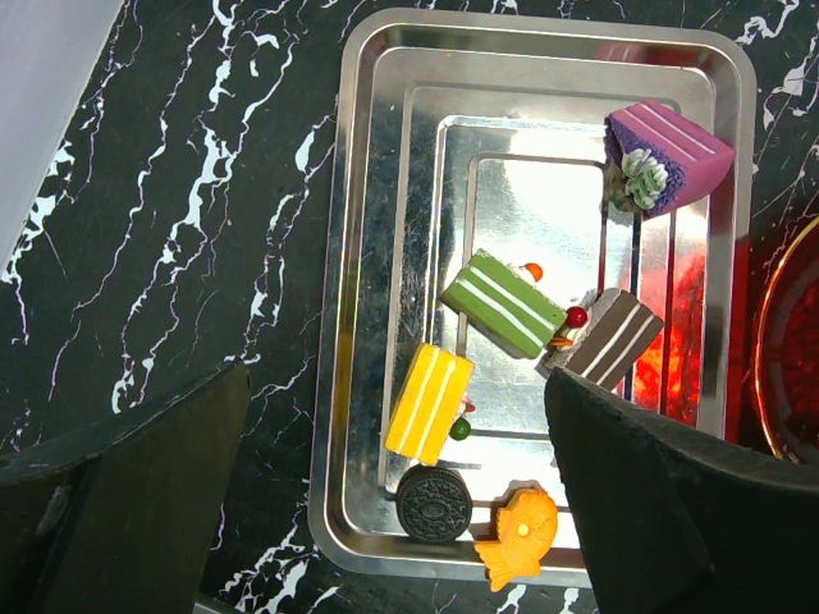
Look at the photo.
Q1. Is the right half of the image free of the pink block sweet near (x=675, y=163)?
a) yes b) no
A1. b)

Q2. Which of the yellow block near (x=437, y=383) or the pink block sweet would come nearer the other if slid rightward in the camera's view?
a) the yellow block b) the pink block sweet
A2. a)

